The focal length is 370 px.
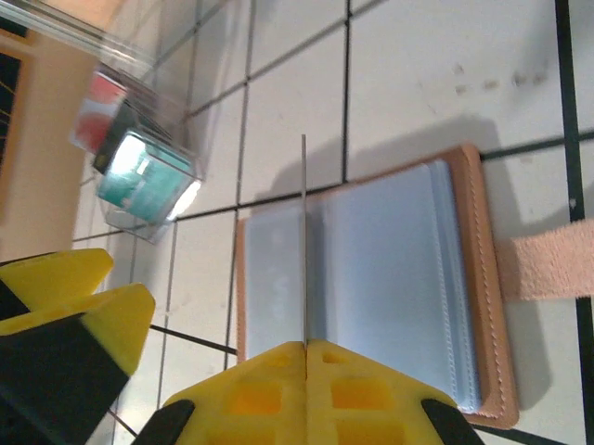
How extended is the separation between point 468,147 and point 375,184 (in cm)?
4.2

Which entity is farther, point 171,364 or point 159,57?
point 159,57

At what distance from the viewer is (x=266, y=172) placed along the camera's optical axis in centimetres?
24.7

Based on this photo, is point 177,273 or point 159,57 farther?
point 159,57

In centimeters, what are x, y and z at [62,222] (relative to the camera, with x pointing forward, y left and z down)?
(68.5, 44.1, -0.8)

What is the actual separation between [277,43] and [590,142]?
8.12 inches

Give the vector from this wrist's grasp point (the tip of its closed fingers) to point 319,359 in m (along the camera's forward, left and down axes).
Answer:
(-0.015, -0.003, -0.006)

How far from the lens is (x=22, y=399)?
0.130 metres

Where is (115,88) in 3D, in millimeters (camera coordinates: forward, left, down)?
(315, 157, -119)

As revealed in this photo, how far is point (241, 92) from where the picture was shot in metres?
0.287

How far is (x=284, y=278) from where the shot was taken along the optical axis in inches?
8.05

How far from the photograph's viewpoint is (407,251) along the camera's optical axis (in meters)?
0.155

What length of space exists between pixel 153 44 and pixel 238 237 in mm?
351

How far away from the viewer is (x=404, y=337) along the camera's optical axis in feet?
0.491

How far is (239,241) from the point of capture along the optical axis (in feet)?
0.816

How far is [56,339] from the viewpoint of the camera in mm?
136

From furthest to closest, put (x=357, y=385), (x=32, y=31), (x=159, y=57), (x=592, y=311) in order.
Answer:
(x=32, y=31) > (x=159, y=57) > (x=592, y=311) > (x=357, y=385)

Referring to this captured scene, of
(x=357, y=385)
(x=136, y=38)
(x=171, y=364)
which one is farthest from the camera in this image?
(x=136, y=38)

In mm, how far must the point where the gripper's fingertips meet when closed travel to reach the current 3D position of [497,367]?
76

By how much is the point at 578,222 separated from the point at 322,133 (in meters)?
0.133

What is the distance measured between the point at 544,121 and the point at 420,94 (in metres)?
0.055

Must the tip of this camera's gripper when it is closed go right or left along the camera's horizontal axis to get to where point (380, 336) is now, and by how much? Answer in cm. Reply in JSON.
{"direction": "right", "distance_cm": 3.4}

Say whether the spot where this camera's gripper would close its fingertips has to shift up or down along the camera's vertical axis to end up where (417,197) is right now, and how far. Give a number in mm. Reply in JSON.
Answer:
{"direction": "up", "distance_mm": 47}

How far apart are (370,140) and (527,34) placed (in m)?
0.076

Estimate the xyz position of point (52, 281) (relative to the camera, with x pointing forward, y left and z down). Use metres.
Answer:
(0.235, 0.158, 0.036)

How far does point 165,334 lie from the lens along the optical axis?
0.323 m
